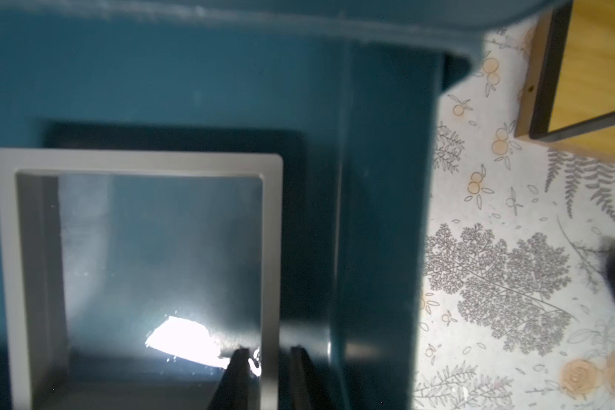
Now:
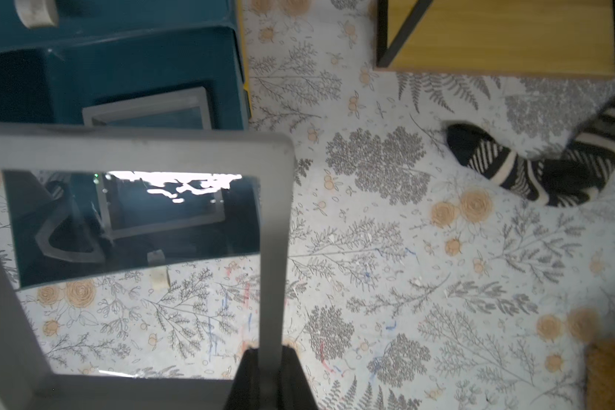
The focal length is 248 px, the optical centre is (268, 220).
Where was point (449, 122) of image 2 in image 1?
[613, 241]
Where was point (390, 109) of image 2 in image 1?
[529, 203]
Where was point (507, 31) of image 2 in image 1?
out of view
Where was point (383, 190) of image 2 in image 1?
[497, 326]
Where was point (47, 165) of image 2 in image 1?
moved
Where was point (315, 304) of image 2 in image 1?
out of view
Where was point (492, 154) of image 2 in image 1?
out of view
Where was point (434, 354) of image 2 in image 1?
out of view
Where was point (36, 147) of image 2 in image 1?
moved
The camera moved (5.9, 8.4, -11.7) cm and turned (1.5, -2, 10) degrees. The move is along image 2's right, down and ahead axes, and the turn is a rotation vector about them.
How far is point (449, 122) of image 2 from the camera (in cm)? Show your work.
Match in image 1: (613, 241)
Lens distortion: small, but non-square pixels can throw off triangulation
Estimated depth ≈ 30.6 cm
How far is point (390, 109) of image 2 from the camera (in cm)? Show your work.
Match in image 1: (529, 203)
Lens distortion: small, but non-square pixels can throw off triangulation
Estimated depth ≈ 30.7 cm
